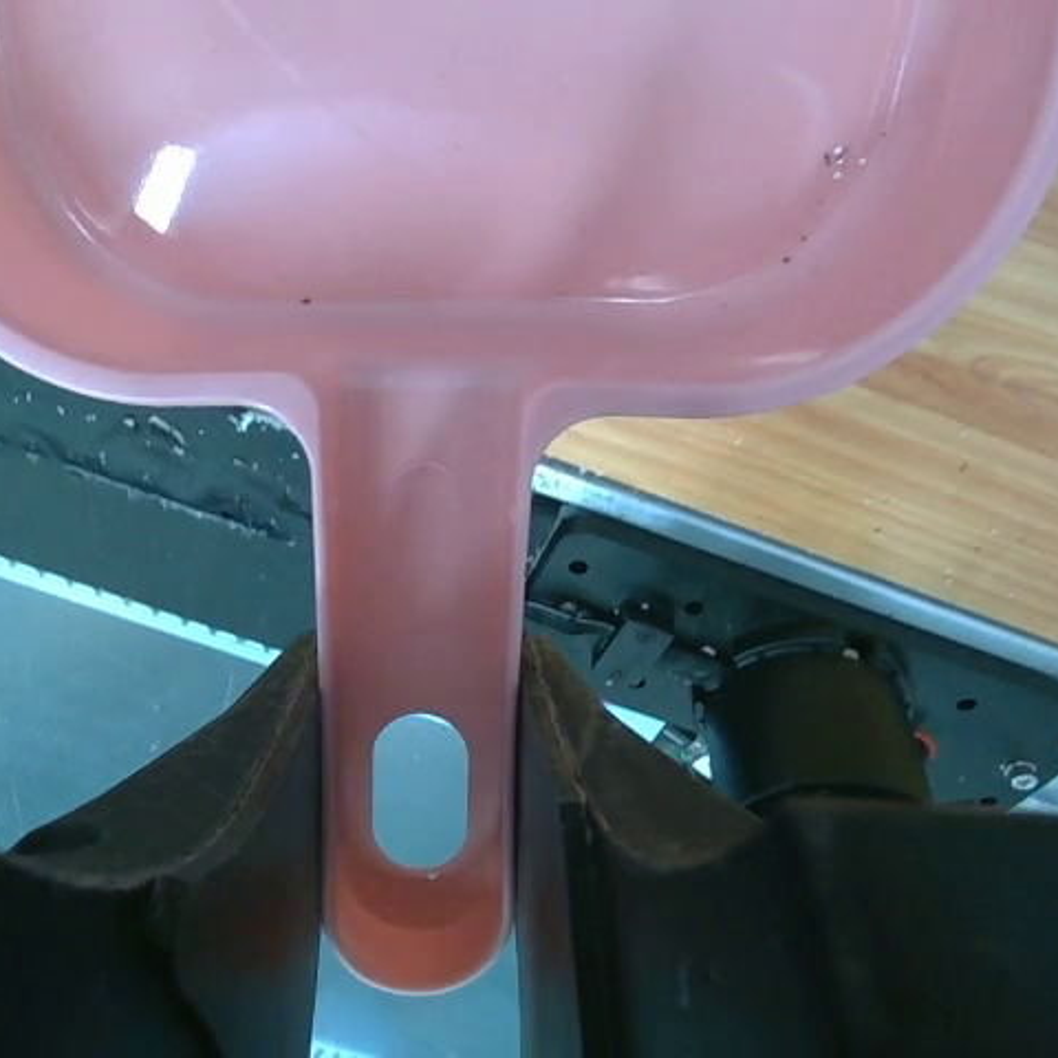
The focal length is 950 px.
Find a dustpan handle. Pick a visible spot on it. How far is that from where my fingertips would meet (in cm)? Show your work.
Where the fingertips would meet: at (380, 639), depth: about 14.9 cm
Dustpan handle: at (424, 452), depth: about 11.5 cm
Forward = object depth - fingertip depth = 11.5 - 14.9 = -3.4 cm
Right of the fingertips: about 0.7 cm
Down from the fingertips: about -2.7 cm
Distance = sqrt(forward^2 + right^2 + down^2) = sqrt((-3.4)^2 + 0.7^2 + (-2.7)^2) = 4.4 cm
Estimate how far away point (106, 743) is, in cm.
41.5
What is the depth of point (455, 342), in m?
0.12
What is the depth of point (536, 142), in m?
0.13
